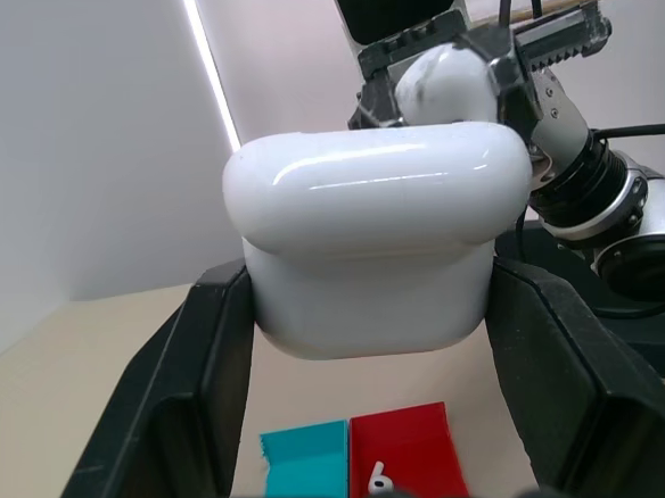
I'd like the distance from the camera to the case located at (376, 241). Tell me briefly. Maybe 0.076 metres.
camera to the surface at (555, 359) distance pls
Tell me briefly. Depth: 0.067 metres.
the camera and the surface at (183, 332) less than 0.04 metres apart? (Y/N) N
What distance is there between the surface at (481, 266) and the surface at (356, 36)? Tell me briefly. Roughly 0.115 metres.
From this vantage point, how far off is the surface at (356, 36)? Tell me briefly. It's roughly 0.165 metres from the lens.
